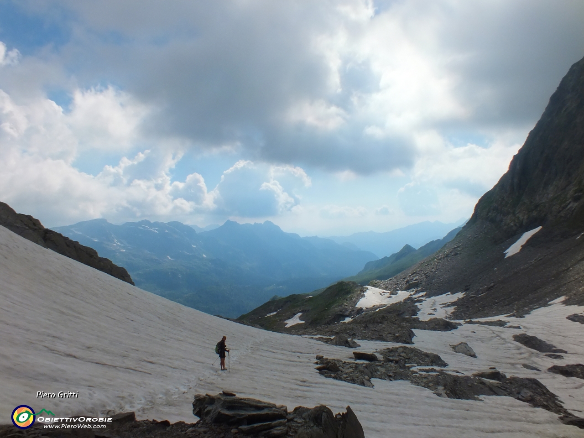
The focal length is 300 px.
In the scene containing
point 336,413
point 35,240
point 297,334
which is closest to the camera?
point 336,413

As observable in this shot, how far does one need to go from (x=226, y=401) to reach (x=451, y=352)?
26.4 meters

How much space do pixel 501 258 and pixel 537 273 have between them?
743 inches

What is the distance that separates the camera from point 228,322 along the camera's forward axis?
38531 mm

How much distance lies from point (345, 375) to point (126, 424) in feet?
47.8

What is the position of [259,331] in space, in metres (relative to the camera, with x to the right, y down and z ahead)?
(-4.19, 14.38, 38.31)

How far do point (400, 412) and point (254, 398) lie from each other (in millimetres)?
7717

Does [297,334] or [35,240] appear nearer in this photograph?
[35,240]

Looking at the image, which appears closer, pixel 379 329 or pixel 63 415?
pixel 63 415

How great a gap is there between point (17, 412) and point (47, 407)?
3.35 ft

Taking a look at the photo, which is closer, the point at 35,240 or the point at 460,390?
the point at 460,390

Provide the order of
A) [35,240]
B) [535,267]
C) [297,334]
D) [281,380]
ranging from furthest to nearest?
[535,267]
[297,334]
[35,240]
[281,380]

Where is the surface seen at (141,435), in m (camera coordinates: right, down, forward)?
(-4.57, 6.55, 9.05)

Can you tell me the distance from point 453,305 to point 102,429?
69.8 meters

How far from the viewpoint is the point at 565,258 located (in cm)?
5838

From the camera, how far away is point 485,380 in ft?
68.7

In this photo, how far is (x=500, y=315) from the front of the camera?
50250 mm

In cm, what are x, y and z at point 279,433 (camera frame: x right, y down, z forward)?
(-41, 697, 969)

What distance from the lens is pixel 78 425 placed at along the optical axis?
28.3 ft

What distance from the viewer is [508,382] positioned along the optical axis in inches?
835

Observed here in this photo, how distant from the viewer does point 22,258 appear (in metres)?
24.7

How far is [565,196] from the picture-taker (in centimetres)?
7725

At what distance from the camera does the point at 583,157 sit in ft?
253
